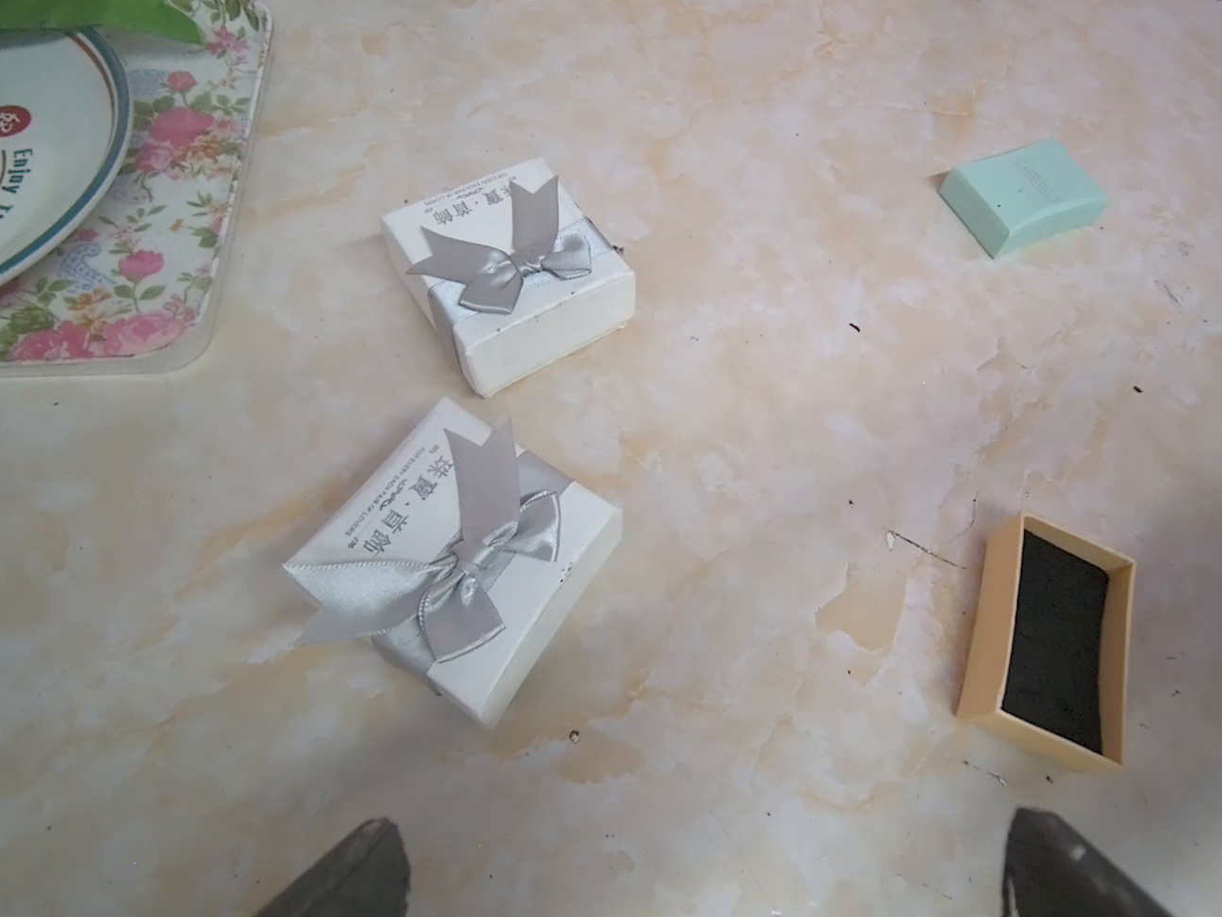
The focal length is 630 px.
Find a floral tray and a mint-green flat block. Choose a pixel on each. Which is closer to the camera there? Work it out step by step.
Floral tray: at (221, 202), depth ≈ 27.9 cm
Mint-green flat block: at (1025, 196), depth ≈ 34.2 cm
Depths: 27.9 < 34.2
Closer to the camera: floral tray
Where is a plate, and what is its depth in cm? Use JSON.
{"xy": [43, 86], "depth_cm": 27.4}
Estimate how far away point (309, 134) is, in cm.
30.6
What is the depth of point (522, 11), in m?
0.371
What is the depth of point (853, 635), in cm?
24.5
